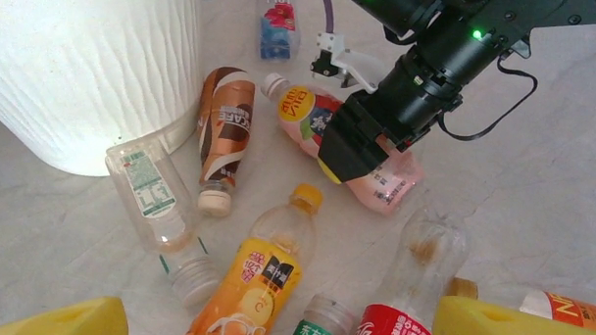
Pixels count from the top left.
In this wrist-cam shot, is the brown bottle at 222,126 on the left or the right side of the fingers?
Left.
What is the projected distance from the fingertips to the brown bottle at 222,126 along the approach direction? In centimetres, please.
31.1 centimetres.
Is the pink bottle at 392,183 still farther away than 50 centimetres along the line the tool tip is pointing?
No.
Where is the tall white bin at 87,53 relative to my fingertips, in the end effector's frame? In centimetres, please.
13.1 centimetres left, then 3.0 centimetres up, then 20.6 centimetres forward.
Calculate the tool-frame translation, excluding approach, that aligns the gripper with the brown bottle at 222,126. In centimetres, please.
5.7 centimetres left, then 6.1 centimetres down.
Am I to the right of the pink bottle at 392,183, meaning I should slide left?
No.
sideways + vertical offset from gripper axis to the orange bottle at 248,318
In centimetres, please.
2.2 centimetres left, then 15.9 centimetres down.
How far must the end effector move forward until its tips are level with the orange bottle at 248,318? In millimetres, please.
148 millimetres.
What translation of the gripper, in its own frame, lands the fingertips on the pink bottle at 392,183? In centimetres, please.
10.9 centimetres right, then 9.7 centimetres down, then 25.3 centimetres forward.
